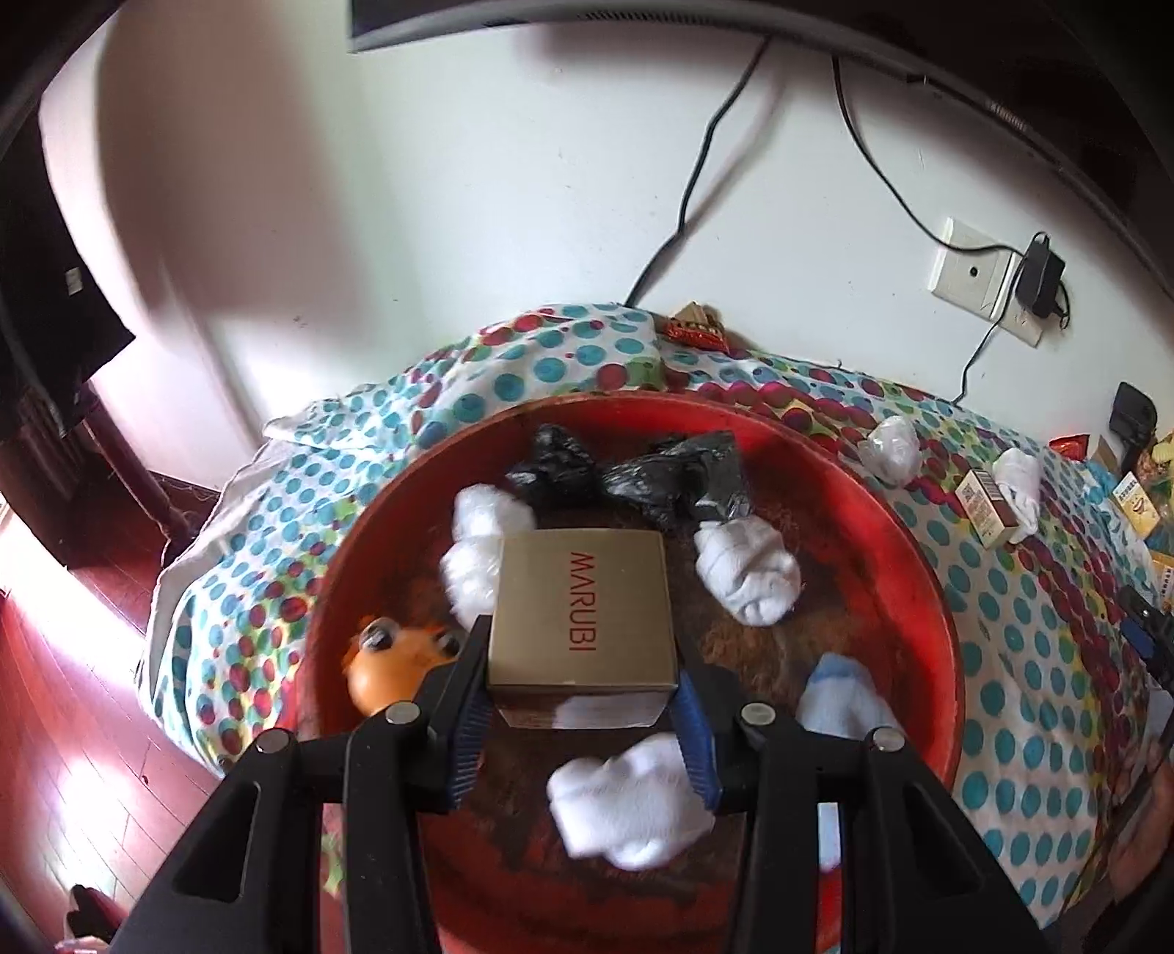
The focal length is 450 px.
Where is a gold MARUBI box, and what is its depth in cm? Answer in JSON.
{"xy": [584, 617], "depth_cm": 10.1}
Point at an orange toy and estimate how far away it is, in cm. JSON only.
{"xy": [393, 661], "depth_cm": 16.1}
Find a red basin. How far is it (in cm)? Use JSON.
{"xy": [932, 588], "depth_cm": 18.9}
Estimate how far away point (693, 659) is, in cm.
9.3
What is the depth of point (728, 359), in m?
0.393
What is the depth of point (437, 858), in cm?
14.4
